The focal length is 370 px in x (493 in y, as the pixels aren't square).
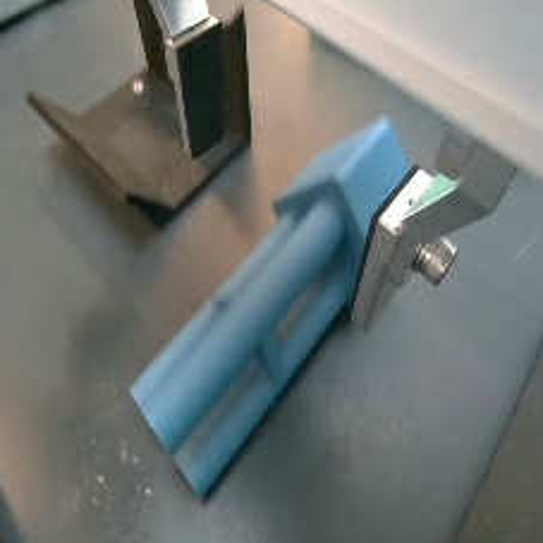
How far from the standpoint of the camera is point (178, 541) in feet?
0.529

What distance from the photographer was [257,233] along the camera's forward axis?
24.3 cm

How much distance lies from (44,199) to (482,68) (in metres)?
0.280

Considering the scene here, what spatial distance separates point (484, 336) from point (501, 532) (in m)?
0.083

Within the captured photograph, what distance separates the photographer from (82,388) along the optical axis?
0.195m

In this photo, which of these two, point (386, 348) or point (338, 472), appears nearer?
point (338, 472)

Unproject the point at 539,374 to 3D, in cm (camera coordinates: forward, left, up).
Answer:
(18.2, -13.0, -3.8)

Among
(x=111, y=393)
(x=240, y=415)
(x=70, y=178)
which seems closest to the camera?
(x=240, y=415)

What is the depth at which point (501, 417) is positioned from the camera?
184mm

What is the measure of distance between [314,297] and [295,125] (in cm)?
13.9

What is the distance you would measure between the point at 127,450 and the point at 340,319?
0.123 metres

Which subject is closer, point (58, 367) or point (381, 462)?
point (381, 462)

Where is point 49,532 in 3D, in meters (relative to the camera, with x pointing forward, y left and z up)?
(0.163, 0.101, -0.089)

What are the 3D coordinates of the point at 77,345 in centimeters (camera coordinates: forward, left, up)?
(20.7, 11.0, -3.2)

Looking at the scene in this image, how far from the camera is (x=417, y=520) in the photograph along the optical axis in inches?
6.45

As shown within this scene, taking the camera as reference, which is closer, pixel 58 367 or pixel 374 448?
pixel 374 448

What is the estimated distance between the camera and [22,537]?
163 millimetres

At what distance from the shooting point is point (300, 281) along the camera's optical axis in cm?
16.6

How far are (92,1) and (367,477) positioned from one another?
44.1 centimetres

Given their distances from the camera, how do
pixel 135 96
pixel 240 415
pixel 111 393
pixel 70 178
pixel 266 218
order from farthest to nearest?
pixel 135 96
pixel 70 178
pixel 266 218
pixel 111 393
pixel 240 415

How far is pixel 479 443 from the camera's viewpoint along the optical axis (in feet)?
0.586

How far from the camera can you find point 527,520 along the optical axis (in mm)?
142

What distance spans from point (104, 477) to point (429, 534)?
150 millimetres
